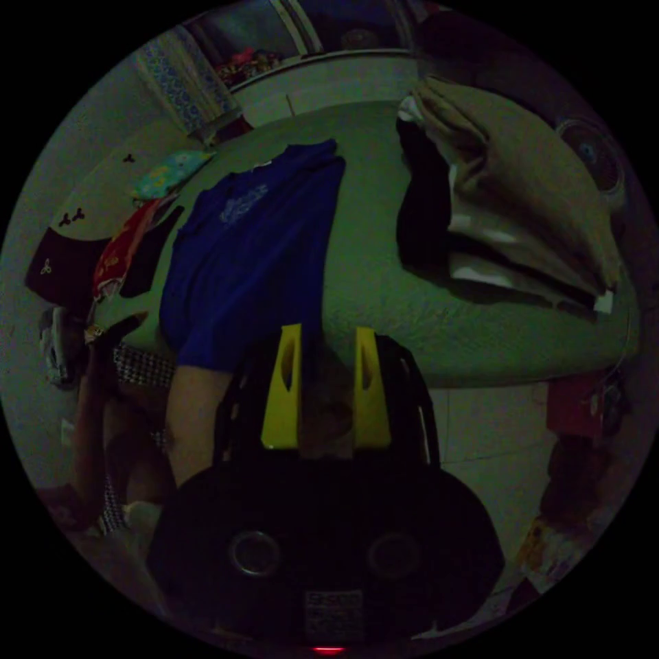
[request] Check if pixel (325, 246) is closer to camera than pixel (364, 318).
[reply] no
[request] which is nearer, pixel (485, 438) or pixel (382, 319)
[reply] pixel (382, 319)
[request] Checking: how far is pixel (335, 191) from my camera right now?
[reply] 282 mm
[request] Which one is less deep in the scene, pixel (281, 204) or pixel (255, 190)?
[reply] pixel (281, 204)
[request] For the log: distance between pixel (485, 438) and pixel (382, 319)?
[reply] 798 mm
